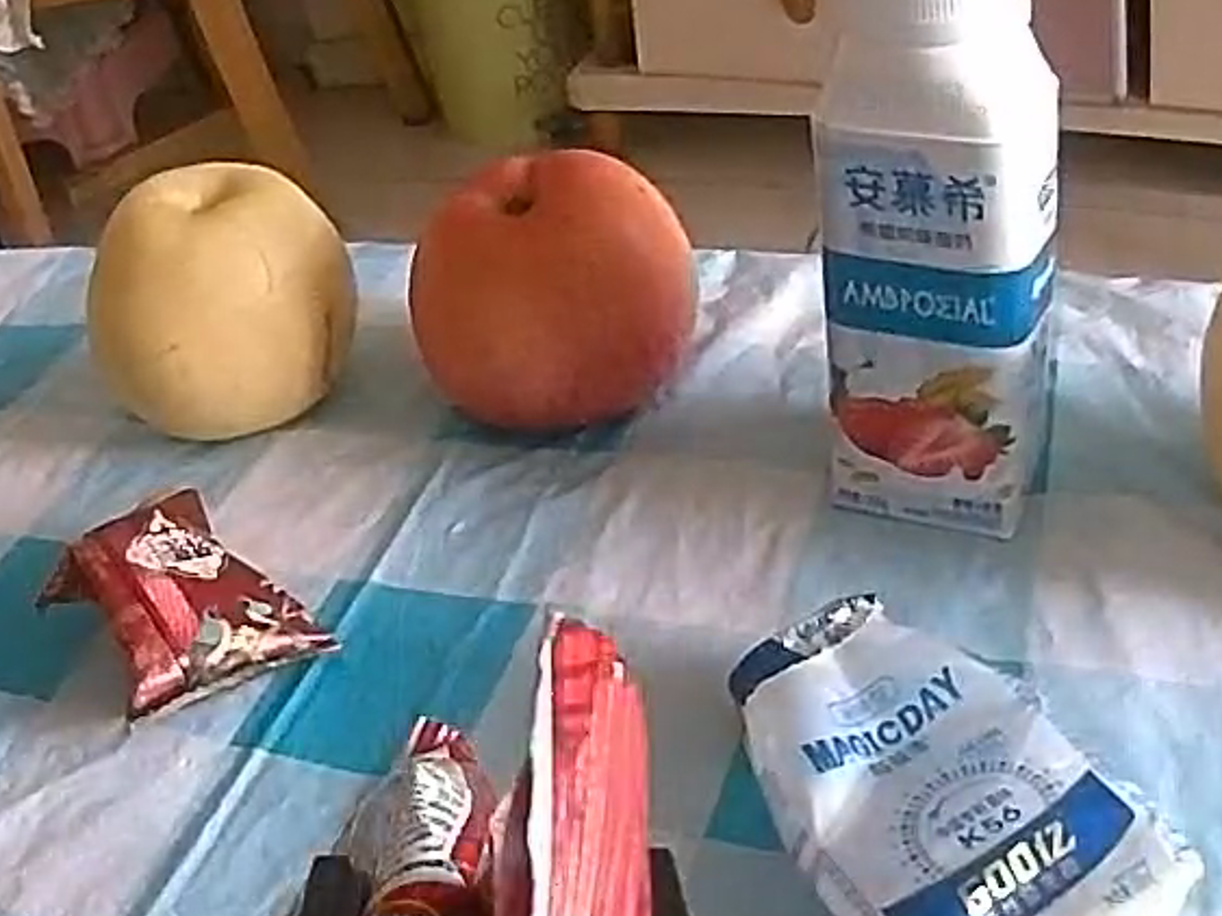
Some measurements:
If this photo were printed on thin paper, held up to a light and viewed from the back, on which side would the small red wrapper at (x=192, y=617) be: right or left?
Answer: right
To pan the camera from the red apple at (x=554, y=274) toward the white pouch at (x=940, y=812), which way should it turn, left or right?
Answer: right
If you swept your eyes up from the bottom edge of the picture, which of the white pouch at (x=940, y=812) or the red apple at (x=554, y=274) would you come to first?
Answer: the white pouch
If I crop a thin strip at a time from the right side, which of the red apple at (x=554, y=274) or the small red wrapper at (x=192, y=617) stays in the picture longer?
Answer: the small red wrapper
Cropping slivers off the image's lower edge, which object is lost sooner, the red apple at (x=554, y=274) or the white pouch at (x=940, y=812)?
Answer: the white pouch
